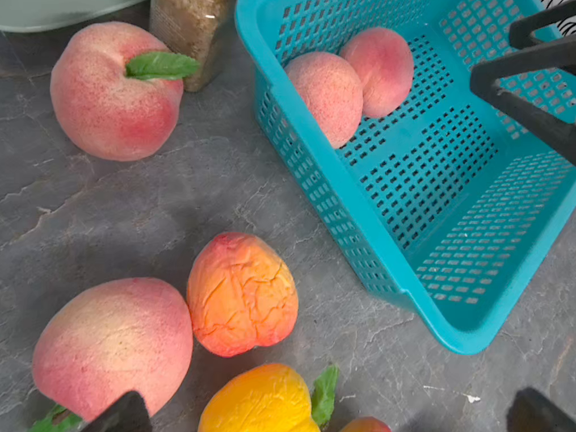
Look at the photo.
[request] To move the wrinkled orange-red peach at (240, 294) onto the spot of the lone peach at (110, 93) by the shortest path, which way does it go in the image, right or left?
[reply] Left.
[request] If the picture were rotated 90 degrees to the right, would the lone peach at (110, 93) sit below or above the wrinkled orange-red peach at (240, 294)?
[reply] Above.
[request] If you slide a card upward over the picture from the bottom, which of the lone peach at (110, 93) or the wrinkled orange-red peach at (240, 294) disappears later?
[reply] The lone peach.
